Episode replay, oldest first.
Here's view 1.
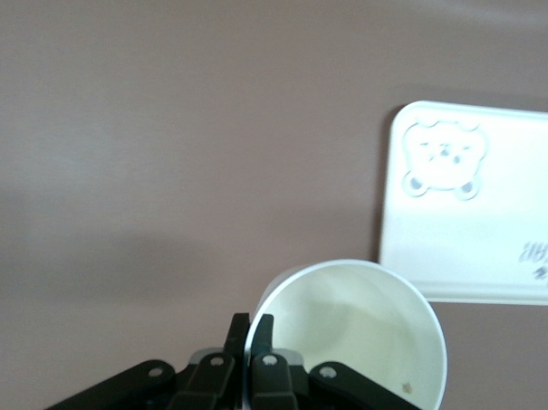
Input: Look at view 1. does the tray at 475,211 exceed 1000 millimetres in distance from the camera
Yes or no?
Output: no
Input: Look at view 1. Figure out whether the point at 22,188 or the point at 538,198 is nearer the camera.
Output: point at 22,188
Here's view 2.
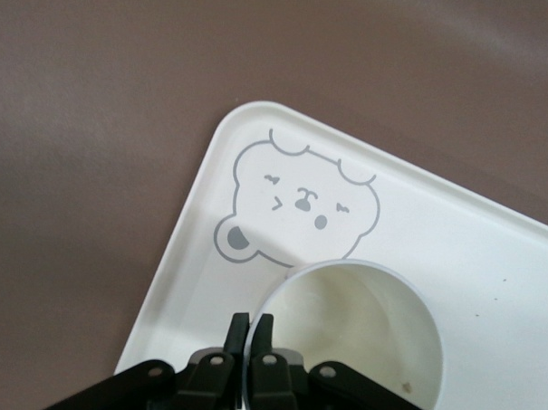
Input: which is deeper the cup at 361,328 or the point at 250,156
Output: point at 250,156
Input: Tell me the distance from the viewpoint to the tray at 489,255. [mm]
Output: 246
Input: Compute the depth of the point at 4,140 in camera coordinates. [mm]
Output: 217
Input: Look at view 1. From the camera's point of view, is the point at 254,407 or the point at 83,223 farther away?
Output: point at 83,223
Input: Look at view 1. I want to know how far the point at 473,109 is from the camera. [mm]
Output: 394
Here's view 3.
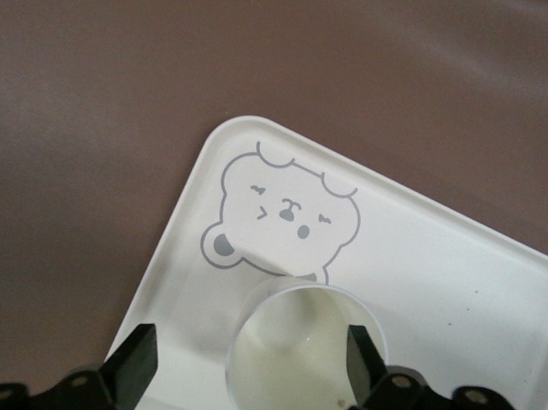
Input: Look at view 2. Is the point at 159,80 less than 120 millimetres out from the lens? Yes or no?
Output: no
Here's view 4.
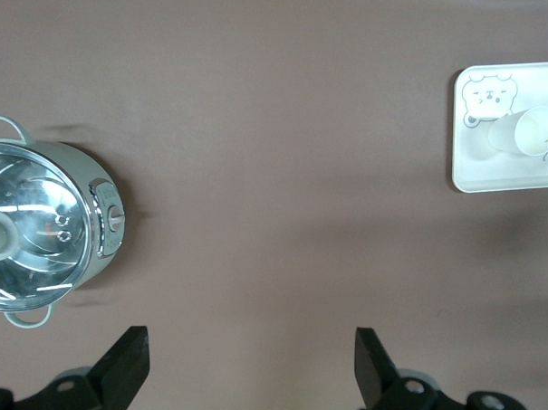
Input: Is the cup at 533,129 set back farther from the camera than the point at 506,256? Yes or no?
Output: no
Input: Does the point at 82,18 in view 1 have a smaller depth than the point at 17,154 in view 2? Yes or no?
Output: no
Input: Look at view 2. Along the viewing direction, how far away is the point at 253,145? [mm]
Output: 229
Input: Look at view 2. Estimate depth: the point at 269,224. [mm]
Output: 230
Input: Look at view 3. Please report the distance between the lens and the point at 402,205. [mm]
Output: 255
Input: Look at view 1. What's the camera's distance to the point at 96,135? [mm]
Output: 361
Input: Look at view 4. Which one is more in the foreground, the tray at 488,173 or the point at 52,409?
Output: point at 52,409
